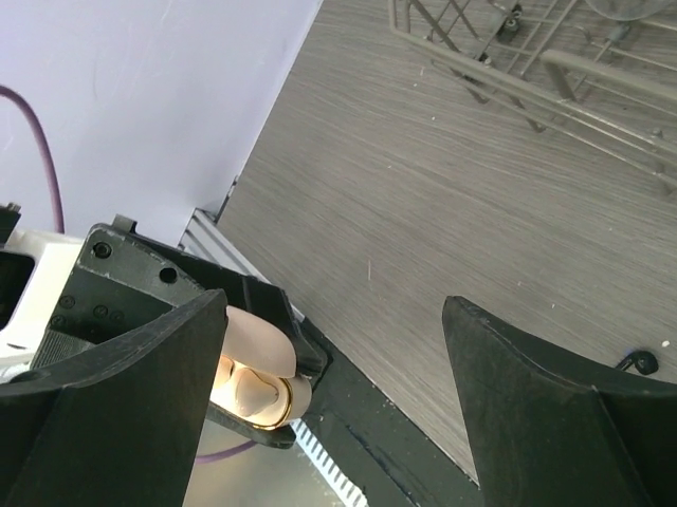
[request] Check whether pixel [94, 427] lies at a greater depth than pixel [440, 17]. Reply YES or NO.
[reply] NO
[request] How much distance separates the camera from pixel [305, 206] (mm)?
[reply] 568
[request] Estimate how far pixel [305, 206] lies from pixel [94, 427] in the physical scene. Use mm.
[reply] 506
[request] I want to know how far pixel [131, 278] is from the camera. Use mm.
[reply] 189
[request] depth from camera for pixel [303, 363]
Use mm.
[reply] 163
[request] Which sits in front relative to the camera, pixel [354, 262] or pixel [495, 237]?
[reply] pixel [495, 237]
